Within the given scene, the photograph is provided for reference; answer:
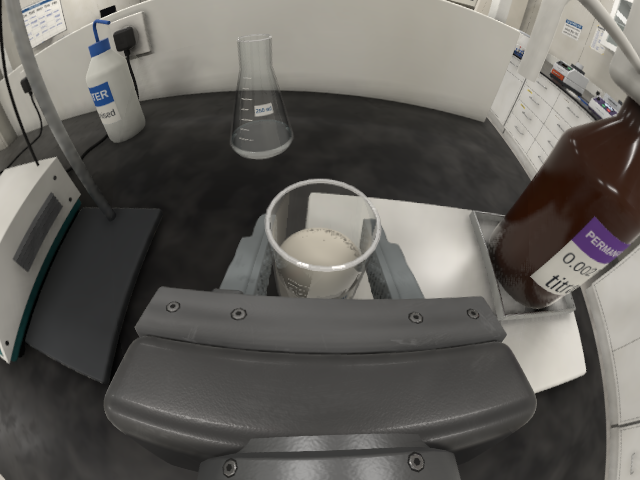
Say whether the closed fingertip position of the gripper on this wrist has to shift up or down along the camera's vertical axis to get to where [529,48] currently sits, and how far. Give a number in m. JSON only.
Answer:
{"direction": "up", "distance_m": 0.059}

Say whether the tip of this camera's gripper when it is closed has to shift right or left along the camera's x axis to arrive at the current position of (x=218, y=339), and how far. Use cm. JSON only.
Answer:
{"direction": "left", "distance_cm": 2.5}

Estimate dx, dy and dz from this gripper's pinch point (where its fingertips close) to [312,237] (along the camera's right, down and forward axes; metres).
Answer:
(-0.004, 0.004, -0.002)

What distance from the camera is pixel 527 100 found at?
1.697m

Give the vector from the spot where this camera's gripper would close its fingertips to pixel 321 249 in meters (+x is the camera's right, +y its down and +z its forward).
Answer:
(0.001, 0.011, -0.007)

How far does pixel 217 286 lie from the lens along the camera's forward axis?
0.209 m

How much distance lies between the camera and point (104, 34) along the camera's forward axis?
0.906 feet

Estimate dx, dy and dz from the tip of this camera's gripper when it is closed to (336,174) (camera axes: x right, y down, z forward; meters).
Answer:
(0.019, -0.069, 0.132)

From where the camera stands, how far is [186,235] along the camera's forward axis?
9.29 inches

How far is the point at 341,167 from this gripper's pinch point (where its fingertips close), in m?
0.163

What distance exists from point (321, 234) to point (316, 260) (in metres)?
0.019

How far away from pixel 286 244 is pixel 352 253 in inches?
1.55

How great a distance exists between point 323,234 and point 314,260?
0.019 metres

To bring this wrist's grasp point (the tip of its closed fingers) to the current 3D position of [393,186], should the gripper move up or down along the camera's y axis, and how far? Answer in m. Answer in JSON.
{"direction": "up", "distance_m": 0.055}

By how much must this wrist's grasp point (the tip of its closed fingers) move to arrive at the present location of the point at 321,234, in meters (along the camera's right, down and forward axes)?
(0.001, 0.002, -0.001)

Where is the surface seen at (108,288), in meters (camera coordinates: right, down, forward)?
(-0.192, 0.044, 0.185)

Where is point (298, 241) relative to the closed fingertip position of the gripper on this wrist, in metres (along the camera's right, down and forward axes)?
(-0.012, 0.007, -0.004)

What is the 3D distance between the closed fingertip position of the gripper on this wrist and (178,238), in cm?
15.4

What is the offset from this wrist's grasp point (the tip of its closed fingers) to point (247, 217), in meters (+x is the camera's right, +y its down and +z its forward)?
(-0.070, -0.016, 0.089)

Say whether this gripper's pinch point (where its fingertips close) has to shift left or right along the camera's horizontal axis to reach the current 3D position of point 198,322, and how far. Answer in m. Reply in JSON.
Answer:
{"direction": "left", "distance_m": 0.033}
